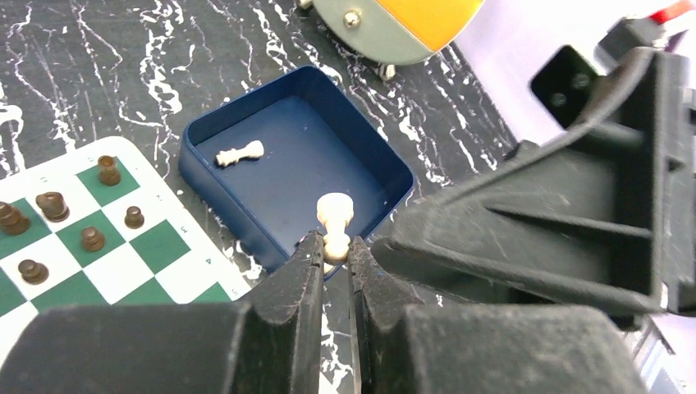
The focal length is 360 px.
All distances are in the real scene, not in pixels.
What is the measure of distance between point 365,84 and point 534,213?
0.437 meters

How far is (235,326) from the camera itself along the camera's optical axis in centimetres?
3.6

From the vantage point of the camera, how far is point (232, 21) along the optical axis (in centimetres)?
45.0

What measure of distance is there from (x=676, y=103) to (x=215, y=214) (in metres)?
0.329

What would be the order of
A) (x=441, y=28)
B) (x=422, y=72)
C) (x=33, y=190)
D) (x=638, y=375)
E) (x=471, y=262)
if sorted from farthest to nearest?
(x=422, y=72) → (x=441, y=28) → (x=33, y=190) → (x=471, y=262) → (x=638, y=375)

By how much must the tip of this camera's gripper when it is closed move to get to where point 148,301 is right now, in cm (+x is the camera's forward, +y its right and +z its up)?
(14.0, -15.6, -6.5)

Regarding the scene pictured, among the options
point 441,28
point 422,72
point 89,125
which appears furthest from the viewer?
point 422,72

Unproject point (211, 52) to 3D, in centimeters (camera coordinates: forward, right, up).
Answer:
(41.6, -15.3, 17.4)

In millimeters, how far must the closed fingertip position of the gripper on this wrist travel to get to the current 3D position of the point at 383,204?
293

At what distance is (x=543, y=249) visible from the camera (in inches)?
4.39

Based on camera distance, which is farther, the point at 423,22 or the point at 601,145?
the point at 423,22

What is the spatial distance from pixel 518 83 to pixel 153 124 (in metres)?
0.593

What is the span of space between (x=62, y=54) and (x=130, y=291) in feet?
0.793

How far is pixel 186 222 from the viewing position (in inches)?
12.88

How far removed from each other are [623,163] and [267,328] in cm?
13.5

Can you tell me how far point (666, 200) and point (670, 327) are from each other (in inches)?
26.99

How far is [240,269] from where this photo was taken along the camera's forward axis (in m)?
0.334

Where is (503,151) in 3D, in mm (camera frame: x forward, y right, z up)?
(605, 277, 84)

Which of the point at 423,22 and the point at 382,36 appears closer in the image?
the point at 423,22

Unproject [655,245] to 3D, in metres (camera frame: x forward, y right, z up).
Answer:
(0.102, 0.092, -0.013)

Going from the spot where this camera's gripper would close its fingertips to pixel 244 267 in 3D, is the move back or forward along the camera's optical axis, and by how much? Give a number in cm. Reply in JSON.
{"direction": "forward", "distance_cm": 18.7}

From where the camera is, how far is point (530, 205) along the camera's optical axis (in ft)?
0.379

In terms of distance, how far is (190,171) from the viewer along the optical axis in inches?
12.74

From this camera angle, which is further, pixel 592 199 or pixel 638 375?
pixel 592 199

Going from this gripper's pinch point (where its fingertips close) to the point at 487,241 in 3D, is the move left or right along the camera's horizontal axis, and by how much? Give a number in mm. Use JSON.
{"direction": "right", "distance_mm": 48}

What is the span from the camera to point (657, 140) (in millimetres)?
113

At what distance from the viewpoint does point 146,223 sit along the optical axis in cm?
31.1
